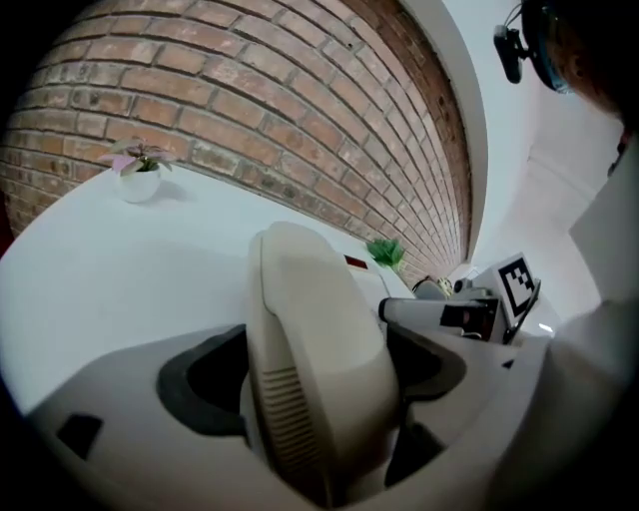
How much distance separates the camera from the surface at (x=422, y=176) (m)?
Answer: Close to 0.495 meters.
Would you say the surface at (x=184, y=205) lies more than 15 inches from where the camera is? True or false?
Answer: false
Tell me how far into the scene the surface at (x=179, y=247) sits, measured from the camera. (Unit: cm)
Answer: Estimated at 12.2 centimeters.
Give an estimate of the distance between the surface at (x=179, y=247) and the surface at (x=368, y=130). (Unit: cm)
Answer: Close to 46.7 centimeters.
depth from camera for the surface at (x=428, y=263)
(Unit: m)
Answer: Around 1.230 meters.
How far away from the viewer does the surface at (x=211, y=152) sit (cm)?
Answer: Estimated at 23.6 centimeters.
